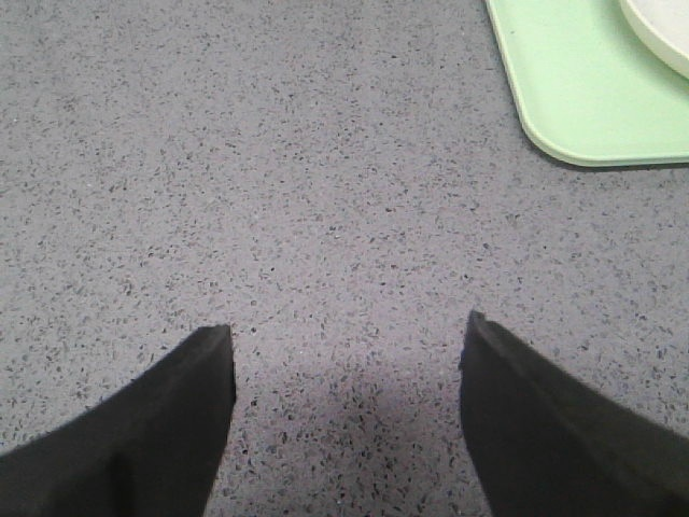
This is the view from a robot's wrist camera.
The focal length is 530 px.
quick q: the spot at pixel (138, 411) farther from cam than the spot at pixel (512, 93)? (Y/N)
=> N
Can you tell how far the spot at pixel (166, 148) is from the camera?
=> About 300 mm.
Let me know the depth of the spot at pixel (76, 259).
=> 264 mm.
